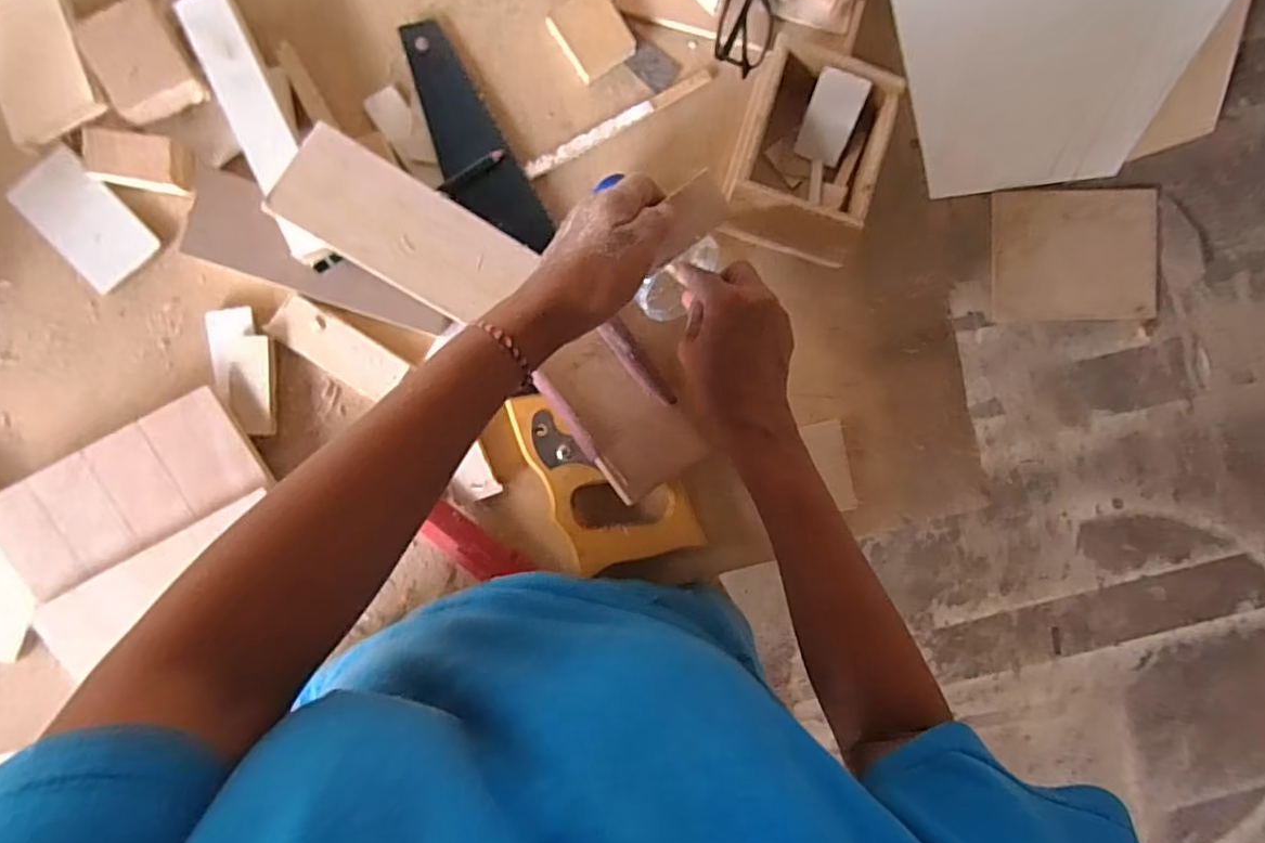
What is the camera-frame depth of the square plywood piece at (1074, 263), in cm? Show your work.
Edges: (991, 255), (1158, 255)
Real size across the view ≈ 33.4 cm
Size in the image = 1158 - 991 = 167 px
Focal length ≈ 620 px
Depth = focal length * real size / size in the image = 620 * 33.4 / 167 = 124.0 cm
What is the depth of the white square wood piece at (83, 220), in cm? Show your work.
Edges: (31, 167), (134, 273)
Real size across the view ≈ 10.0 cm
Size in the image = sqrt((134 - 31)^2 + (273 - 167)^2) = 148 px
Depth = focal length * real size / size in the image = 620 * 10.0 / 148 = 41.9 cm
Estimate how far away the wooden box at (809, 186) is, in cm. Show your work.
Edges: (840, 53), (779, 253)
Real size across the view ≈ 14.5 cm
Size in the image = sqrt((840 - 779)^2 + (253 - 53)^2) = 209 px
Depth = focal length * real size / size in the image = 620 * 14.5 / 209 = 43.0 cm
